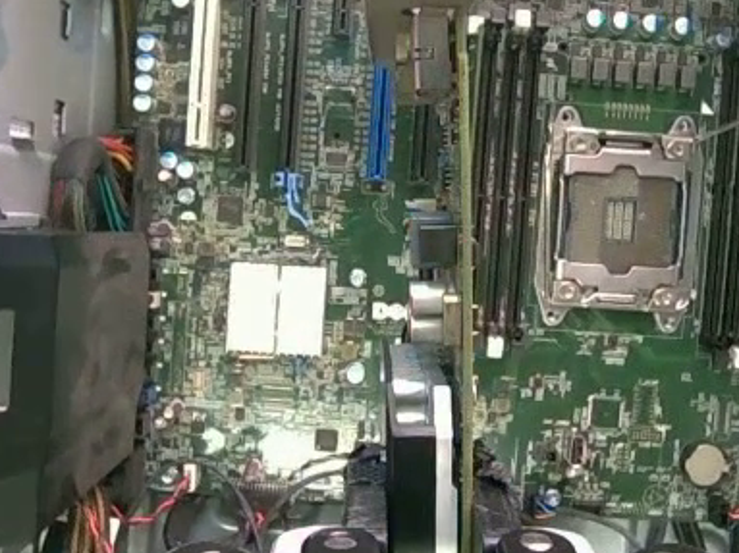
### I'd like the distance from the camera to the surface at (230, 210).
~35.4 centimetres

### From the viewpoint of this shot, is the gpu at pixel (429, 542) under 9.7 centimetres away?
nope

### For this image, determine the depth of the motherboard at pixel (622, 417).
~36.2 centimetres

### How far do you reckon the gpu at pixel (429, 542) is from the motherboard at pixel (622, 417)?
~25.8 centimetres

